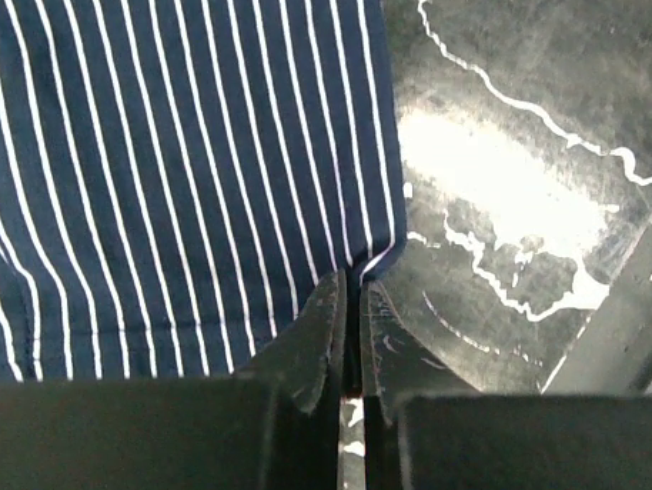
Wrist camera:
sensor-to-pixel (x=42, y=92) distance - 14.0 cm.
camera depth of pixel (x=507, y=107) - 14.1 cm.
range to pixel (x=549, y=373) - 15.9 cm.
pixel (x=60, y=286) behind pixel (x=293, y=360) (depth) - 6.7 cm.
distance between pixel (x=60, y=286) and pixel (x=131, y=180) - 3.6 cm.
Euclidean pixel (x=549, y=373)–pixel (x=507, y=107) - 7.8 cm.
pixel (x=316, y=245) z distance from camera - 15.0 cm.
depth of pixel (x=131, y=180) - 14.7 cm.
